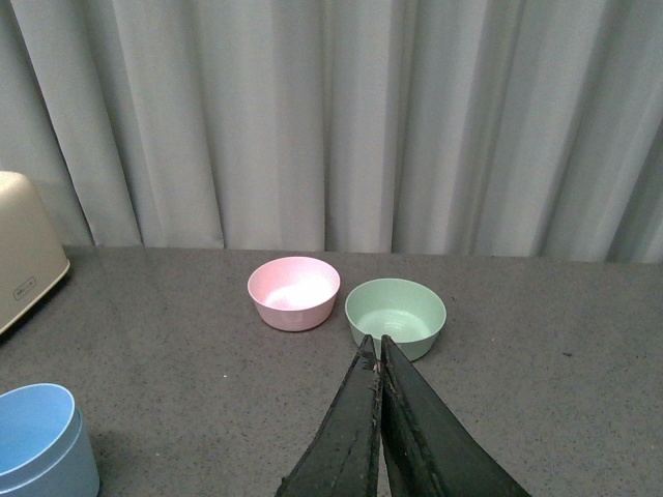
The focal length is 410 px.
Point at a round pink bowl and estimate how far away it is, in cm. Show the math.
Position in the image: (293, 290)
Opposite edges: (250, 294), (336, 294)
Size in pixels = 336 - 250 = 86 px
Actual size ~ 11.4 cm
Distance = focal length * actual size / size in pixels = 410 * 11.4 / 86 = 54.3 cm
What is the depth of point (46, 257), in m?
0.573
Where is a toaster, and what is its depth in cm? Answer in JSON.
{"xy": [33, 259], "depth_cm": 55.1}
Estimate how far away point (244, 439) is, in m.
0.393
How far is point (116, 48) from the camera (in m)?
0.556
